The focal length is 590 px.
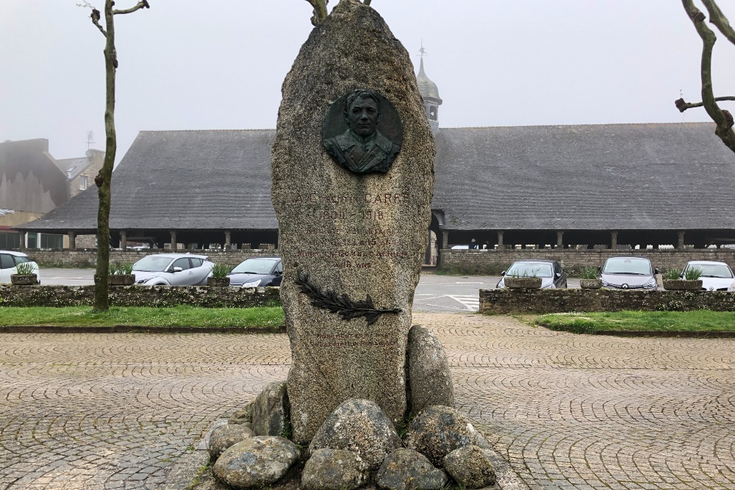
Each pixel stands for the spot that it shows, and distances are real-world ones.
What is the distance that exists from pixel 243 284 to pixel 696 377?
1174cm

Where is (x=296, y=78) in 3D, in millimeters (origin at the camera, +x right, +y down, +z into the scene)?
(-561, -1320, 4633)

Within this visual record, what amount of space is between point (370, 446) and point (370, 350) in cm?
78

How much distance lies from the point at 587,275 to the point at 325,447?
1358cm

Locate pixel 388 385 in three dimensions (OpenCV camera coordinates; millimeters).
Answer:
(161, 1080, 4504)

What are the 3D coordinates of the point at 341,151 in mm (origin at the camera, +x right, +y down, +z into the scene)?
(-196, -703, 4406)

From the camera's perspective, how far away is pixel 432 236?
47.0 metres

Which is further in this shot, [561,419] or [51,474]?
[561,419]

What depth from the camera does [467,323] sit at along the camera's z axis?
12.2 m

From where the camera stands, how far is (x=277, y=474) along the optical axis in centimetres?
379

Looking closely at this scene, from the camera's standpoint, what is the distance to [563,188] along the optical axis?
1346 inches

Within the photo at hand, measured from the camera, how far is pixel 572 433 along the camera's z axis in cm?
498

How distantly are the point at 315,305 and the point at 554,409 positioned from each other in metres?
2.85

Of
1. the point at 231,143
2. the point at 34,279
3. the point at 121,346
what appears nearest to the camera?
the point at 121,346

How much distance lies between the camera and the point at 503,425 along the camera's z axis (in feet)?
17.1

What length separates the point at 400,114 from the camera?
4.60 m

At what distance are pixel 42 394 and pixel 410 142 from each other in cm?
481

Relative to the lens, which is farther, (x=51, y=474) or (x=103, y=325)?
(x=103, y=325)

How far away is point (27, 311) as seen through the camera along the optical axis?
41.8 feet

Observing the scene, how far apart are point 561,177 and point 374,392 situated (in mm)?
33003

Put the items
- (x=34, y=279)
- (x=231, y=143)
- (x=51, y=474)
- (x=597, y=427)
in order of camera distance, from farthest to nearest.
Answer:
(x=231, y=143)
(x=34, y=279)
(x=597, y=427)
(x=51, y=474)

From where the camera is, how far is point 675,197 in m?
32.8

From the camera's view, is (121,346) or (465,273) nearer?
(121,346)
